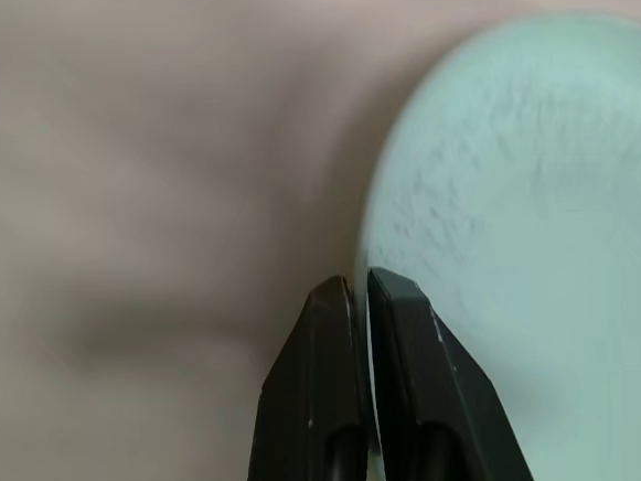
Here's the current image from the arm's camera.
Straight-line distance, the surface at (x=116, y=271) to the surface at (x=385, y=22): 10.5cm.
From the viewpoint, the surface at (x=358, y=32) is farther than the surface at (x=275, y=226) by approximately 2.2cm.
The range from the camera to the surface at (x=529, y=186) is 13.1cm.
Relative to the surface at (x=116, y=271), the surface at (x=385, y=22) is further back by 4.0cm.
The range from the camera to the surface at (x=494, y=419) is 6.2cm.
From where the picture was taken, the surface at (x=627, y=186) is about 14.6cm away.
